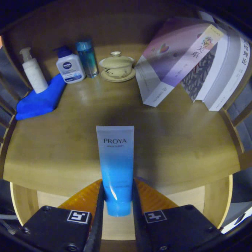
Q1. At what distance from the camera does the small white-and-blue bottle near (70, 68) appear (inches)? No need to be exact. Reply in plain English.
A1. The estimated depth of the small white-and-blue bottle near (70, 68) from the camera is 9 inches.

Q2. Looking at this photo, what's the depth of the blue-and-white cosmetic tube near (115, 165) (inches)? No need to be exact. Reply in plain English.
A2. Looking through the camera, the blue-and-white cosmetic tube near (115, 165) is about 4 inches away.

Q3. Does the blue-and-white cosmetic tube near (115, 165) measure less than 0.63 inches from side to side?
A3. no

